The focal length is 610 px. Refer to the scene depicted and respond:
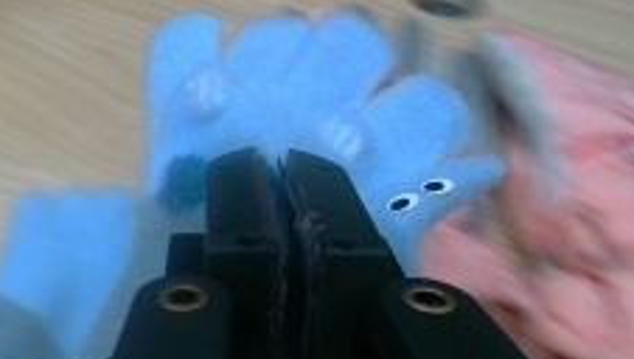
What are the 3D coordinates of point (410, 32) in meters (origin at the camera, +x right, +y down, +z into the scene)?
(0.057, -0.092, 0.395)

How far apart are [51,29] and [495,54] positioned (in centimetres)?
25.7

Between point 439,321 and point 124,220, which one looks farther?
point 124,220

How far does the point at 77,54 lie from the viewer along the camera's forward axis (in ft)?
1.139

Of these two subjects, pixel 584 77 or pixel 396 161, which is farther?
pixel 584 77

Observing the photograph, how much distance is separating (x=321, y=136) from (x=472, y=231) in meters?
0.145

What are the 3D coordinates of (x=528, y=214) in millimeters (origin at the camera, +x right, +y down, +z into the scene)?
(86, 15, 272)

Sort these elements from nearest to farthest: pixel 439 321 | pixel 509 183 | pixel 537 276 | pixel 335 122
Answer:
pixel 439 321 < pixel 335 122 < pixel 537 276 < pixel 509 183

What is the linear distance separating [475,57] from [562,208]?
10.7 centimetres

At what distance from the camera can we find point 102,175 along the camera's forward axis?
0.288 meters

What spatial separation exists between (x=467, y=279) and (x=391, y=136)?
0.107 meters

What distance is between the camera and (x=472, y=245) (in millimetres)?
229

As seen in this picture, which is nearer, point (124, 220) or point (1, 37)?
point (124, 220)

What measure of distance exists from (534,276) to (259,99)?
0.589 ft

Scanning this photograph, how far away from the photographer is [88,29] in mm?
365

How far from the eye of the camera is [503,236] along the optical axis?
11.50 inches

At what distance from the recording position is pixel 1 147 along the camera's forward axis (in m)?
0.291

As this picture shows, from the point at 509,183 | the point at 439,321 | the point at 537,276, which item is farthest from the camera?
the point at 509,183

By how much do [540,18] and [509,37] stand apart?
11.8 centimetres

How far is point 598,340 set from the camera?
222 mm

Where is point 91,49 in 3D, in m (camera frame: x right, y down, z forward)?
(-0.136, -0.079, 0.353)

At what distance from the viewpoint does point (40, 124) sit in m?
0.305

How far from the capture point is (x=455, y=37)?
1.301ft
